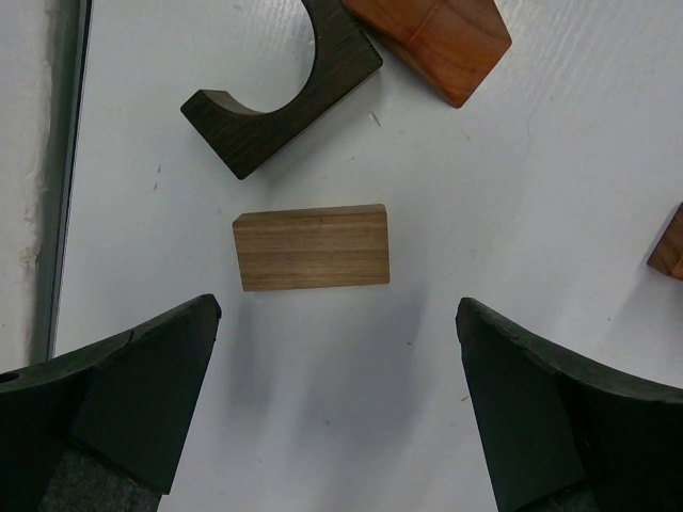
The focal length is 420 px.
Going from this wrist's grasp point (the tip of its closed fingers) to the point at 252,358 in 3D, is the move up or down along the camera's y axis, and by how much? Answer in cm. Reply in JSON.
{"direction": "down", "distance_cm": 3.1}

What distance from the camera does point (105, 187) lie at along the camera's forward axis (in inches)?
6.71

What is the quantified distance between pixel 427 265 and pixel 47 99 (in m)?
0.162

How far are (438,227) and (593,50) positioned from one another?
0.277ft

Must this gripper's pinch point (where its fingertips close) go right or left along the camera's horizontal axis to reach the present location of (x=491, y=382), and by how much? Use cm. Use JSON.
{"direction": "right", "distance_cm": 4.3}

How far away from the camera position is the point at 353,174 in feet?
0.547

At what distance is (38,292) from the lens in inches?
7.34

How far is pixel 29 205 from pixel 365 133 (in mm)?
140

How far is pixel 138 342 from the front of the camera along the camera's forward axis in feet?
0.320

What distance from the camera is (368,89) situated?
0.156 m

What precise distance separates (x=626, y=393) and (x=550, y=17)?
13.5 cm

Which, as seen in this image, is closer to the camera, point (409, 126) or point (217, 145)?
point (217, 145)

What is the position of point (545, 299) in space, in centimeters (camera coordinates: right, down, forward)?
(8.6, 2.0, 18.3)

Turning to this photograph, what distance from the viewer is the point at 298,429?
0.211 meters

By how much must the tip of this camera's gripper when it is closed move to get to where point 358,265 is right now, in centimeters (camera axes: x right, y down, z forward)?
(0.8, -1.4, 1.6)

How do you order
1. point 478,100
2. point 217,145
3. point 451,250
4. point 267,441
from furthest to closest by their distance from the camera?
point 267,441
point 451,250
point 478,100
point 217,145

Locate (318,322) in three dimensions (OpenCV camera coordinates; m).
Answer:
(-0.014, 0.031, 0.190)

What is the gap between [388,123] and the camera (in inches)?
6.28

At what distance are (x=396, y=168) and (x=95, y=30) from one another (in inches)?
4.78

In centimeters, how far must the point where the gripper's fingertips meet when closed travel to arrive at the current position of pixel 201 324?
4.5

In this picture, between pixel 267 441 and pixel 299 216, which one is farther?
pixel 267 441

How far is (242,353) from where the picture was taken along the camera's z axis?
0.196 metres

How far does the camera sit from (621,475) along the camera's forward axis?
60mm

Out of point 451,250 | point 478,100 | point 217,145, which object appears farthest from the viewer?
point 451,250

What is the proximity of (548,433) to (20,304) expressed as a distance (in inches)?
8.44

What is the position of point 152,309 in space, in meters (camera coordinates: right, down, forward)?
(-0.090, 0.026, 0.189)

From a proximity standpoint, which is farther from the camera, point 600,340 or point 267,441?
point 267,441
